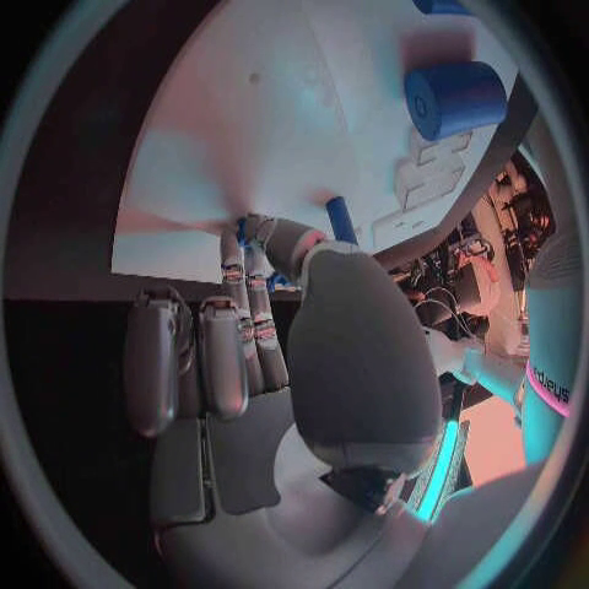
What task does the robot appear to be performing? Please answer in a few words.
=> Grasping a small object from a table
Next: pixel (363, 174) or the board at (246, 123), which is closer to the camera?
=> The board at (246, 123).
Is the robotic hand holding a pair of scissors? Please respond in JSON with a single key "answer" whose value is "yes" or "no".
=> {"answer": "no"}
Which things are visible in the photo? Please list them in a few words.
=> Robotic hand, blue cylinders, white tabletop, robot arm, cables
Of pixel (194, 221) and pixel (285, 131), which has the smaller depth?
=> Pixel (285, 131).
